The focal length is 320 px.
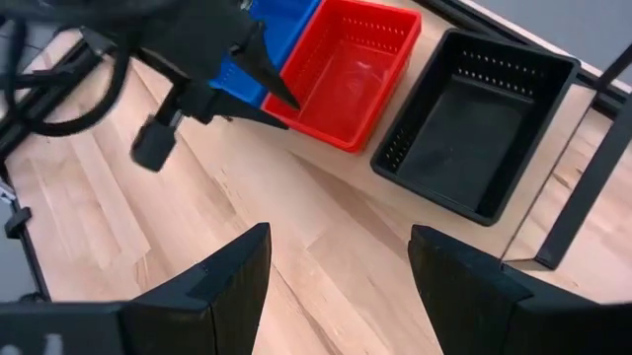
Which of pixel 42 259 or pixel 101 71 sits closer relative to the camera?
pixel 42 259

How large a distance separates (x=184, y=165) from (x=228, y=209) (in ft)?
0.385

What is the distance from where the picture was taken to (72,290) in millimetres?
509

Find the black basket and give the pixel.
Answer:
[474, 117]

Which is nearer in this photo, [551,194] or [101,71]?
[551,194]

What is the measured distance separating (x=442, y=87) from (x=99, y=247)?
557 millimetres

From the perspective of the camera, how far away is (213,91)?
9.87 inches

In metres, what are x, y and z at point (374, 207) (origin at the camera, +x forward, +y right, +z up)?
(0.402, 0.075, -0.035)

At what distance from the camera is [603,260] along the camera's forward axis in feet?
1.080

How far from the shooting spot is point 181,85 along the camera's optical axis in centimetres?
23.9

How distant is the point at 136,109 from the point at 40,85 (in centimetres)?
21.5

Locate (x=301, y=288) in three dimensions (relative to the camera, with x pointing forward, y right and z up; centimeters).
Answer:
(39.9, -1.6, -13.5)

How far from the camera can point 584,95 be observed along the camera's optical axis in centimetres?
32.4

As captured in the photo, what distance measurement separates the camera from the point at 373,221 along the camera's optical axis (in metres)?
0.397

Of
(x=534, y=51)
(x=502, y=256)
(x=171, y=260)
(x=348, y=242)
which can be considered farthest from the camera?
(x=171, y=260)

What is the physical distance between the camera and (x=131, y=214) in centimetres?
51.4

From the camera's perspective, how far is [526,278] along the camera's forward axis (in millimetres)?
68

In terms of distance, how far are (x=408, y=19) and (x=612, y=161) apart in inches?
8.98
